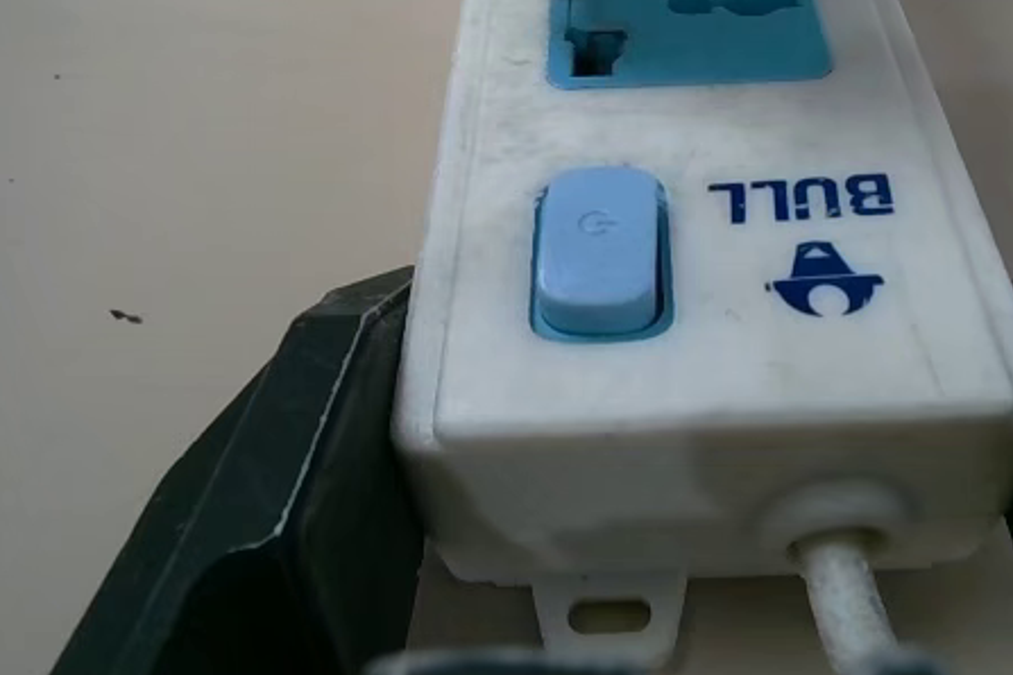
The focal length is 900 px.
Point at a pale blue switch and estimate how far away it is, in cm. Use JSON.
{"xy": [599, 236], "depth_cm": 7.8}
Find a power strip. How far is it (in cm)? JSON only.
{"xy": [699, 352], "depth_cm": 7.4}
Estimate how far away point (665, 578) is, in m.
0.085
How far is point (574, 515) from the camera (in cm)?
7.7
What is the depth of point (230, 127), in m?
0.138
